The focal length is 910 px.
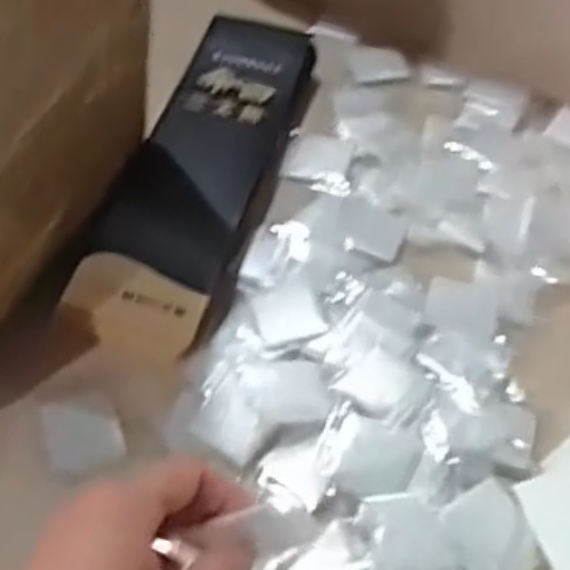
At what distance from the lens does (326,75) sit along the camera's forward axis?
67.6cm

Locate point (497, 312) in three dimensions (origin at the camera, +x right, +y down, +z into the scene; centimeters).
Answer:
(12.4, 1.6, 54.6)

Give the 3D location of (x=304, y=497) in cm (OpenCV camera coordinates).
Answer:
(0.9, 10.6, 46.1)

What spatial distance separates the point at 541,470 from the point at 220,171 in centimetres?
25.1

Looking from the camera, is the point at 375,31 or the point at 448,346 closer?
the point at 448,346

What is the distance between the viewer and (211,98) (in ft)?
1.99

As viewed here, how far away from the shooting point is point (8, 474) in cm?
46.0

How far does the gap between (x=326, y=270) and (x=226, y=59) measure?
0.586 ft

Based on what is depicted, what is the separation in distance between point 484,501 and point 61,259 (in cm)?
26.1

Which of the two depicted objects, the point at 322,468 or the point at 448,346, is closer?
the point at 322,468

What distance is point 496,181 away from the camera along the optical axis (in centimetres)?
59.0

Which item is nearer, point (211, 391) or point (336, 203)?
point (211, 391)

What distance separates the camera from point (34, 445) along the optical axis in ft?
1.55

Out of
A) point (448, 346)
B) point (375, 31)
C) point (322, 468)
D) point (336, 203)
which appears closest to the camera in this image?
point (322, 468)

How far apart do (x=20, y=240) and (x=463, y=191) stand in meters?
0.28

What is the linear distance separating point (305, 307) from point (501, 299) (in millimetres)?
117

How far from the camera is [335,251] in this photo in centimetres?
55.8

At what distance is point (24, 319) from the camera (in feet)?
1.66

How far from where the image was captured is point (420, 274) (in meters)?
0.56

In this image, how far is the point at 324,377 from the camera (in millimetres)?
500

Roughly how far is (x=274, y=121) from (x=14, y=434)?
0.26 meters

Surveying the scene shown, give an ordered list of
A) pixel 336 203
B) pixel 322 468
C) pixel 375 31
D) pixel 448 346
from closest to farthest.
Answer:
pixel 322 468, pixel 448 346, pixel 336 203, pixel 375 31

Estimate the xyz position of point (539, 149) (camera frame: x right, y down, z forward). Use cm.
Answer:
(17.0, -9.1, 62.5)
